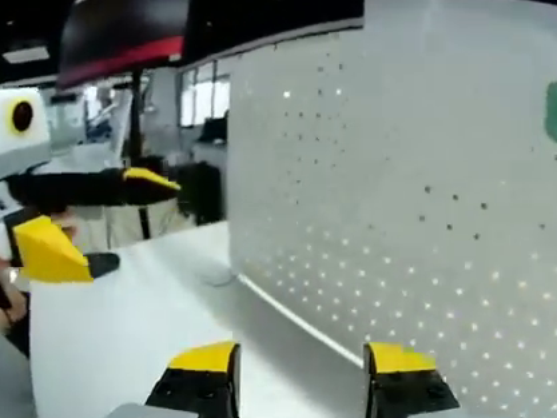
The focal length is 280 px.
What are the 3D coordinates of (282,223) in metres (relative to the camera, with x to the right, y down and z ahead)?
(0.005, 0.019, 0.366)

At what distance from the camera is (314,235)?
323mm

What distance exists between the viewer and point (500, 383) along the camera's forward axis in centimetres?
16.2

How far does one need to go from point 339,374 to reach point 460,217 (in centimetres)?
22.7

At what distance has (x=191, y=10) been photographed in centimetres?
54.3

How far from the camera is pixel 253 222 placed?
420mm

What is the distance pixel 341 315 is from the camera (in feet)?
1.026

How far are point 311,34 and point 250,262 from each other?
4.001m

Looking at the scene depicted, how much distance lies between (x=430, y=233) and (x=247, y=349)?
26.0 centimetres

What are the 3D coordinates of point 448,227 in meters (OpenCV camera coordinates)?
(0.136, 0.015, 0.199)

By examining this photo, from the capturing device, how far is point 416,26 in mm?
2067

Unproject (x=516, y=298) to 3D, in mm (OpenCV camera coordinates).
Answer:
(184, 70, 155)

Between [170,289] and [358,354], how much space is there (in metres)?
0.316

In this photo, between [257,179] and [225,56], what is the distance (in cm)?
512.2

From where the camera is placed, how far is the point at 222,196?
2611mm

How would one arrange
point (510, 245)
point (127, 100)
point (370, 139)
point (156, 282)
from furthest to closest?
1. point (127, 100)
2. point (156, 282)
3. point (370, 139)
4. point (510, 245)

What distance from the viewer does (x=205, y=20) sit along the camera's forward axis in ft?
11.416

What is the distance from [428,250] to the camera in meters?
0.217

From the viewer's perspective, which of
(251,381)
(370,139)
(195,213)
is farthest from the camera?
(195,213)

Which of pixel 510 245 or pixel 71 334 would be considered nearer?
pixel 510 245

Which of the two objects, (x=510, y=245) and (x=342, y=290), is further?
(x=342, y=290)

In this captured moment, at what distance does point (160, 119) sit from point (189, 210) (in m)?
2.710

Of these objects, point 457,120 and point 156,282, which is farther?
point 156,282
